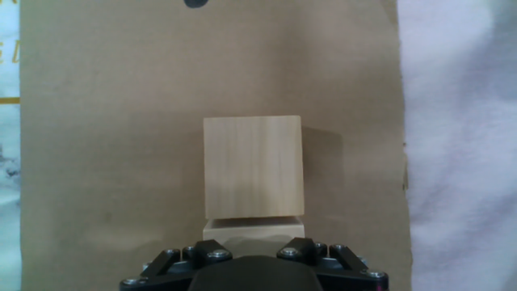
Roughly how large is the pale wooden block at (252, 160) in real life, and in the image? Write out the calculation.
Actual size ~ 5.9 cm
Edges: (252, 117), (254, 217)
Apparent size = sqrt((254 - 252)**2 + (217 - 117)**2) = 100 px
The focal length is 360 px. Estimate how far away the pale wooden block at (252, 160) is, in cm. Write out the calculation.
Depth = focal length * actual size / apparent size = 360 * 5.9 / 100 = 21.2 cm
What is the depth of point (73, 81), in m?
0.273
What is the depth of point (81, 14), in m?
0.275
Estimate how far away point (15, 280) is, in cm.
27.0
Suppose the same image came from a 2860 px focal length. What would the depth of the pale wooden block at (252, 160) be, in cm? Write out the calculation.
Depth = focal length * actual size / apparent size = 2860 * 5.9 / 100 = 168.7 cm
